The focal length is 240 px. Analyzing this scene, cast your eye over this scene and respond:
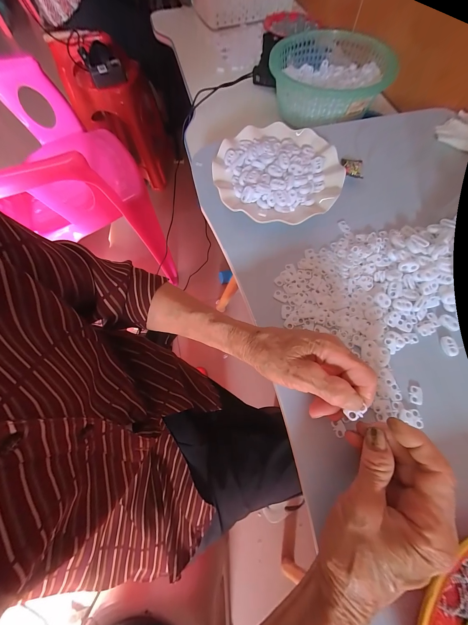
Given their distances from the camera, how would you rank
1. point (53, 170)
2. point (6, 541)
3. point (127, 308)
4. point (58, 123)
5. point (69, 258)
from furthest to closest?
point (58, 123) → point (53, 170) → point (127, 308) → point (69, 258) → point (6, 541)

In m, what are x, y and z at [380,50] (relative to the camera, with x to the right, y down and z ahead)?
(0.260, -0.463, 0.424)

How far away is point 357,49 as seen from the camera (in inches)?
18.96

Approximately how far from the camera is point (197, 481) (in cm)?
33.2

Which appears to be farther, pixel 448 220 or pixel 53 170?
pixel 53 170

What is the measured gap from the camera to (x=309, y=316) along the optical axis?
0.279 m

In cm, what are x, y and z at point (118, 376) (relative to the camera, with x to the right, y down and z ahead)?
(-14.8, 8.2, 30.8)

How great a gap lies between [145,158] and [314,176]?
143.8cm

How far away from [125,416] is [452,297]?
1.368 ft

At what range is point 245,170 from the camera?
33.9cm

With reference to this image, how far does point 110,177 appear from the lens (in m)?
0.939

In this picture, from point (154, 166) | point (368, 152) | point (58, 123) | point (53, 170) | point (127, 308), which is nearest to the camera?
point (127, 308)

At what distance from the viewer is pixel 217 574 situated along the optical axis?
1.957 feet

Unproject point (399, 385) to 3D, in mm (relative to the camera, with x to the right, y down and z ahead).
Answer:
(177, 78, 255)

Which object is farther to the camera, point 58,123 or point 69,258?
point 58,123

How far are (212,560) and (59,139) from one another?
1.443m

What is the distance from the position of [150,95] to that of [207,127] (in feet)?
4.443

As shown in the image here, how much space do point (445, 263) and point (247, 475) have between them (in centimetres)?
37.9

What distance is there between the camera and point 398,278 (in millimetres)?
289

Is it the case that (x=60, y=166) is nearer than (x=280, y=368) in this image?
No

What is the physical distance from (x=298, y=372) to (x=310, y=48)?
2.189 feet

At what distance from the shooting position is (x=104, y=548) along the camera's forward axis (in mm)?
298

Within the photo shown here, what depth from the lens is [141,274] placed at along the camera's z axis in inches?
12.27
